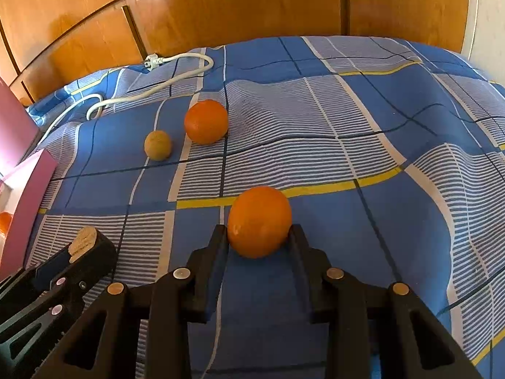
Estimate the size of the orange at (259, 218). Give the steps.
True size: about 3.7 cm
Opposite edges: (259, 186), (259, 257)
Size in pixels = 257 - 186 = 71 px
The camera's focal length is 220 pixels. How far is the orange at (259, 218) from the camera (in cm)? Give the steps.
Distance = focal length * true size / size in pixels = 220 * 3.7 / 71 = 11.5 cm
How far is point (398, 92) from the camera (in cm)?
20.6
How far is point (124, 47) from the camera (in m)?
0.332
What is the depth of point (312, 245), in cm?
12.0
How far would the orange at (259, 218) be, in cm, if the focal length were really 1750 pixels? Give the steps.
Distance = focal length * true size / size in pixels = 1750 * 3.7 / 71 = 91.2 cm
